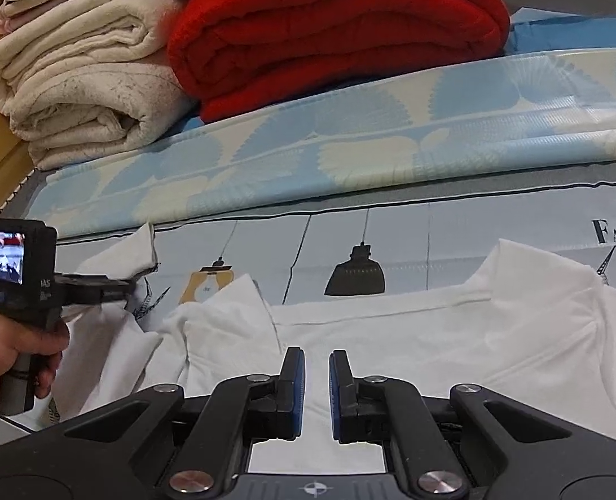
Comparing the white T-shirt seen at (434, 333) with the surface at (435, 438), the object at greater depth is the white T-shirt seen at (434, 333).
The surface at (528, 137) is at a depth of 43.6 centimeters.
From the viewpoint of this photo, the printed bedsheet seen at (491, 232) is 38.1 centimeters away.
Between the surface at (511, 448) and the surface at (509, 350), the object deeper in the scene is the surface at (509, 350).
The distance between the lens and the surface at (160, 420) is 7.4 centimeters.
Looking at the surface at (271, 55) and the surface at (445, 467), the one further back is the surface at (271, 55).
